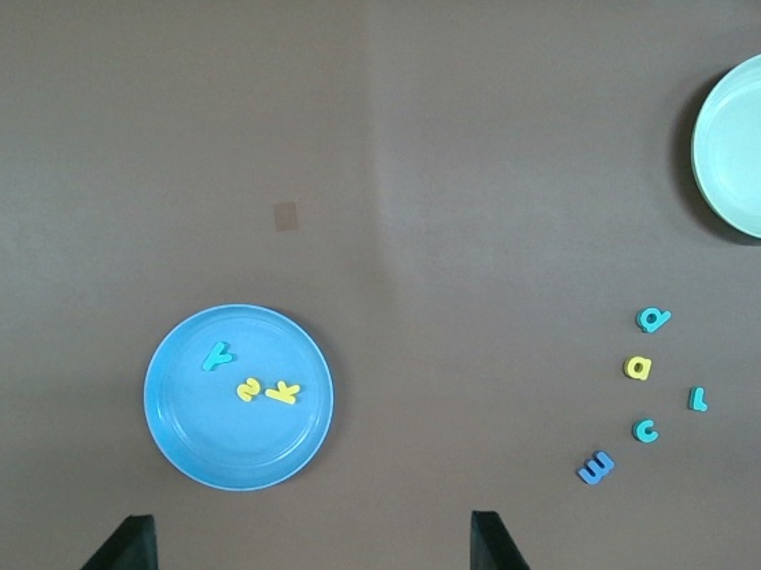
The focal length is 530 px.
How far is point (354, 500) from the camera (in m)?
0.591
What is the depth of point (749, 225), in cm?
56.5
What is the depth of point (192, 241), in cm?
56.7
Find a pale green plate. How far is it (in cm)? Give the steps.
Pixel: (745, 147)
Edges: (737, 65), (737, 229)
Span in the image = 229 − 65 = 164 px
True span ≈ 16.8 cm
Depth = focal length × true span ÷ span in the image = 530 × 16.8 ÷ 164 = 54.3 cm
